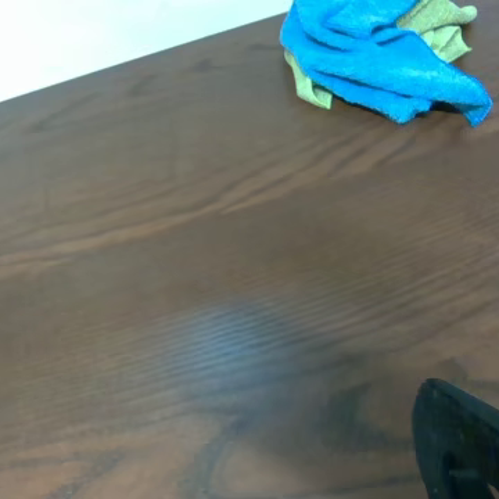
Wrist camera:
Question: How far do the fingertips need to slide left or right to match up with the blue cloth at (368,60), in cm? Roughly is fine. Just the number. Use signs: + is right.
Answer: 17

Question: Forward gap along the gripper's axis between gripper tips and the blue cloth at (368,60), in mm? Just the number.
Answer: 393

